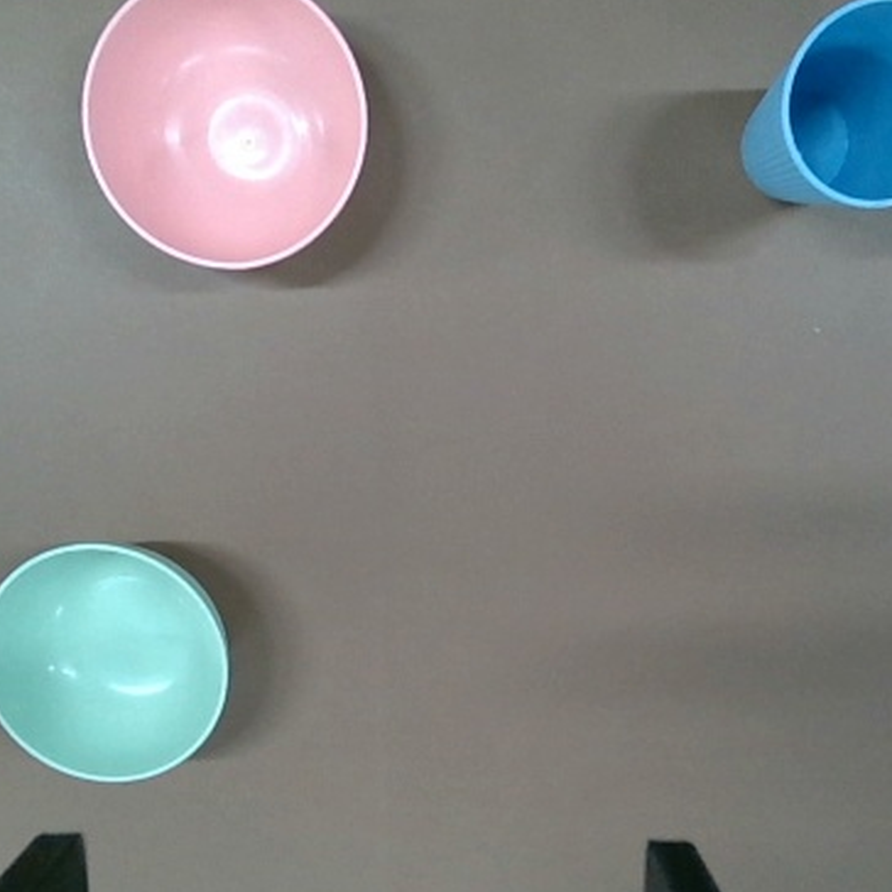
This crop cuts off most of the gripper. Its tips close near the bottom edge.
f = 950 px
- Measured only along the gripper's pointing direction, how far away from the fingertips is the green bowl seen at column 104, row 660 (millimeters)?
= 388
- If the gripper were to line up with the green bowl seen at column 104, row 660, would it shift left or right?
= left
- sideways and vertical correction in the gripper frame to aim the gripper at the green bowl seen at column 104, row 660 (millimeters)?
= 181 left, 70 down
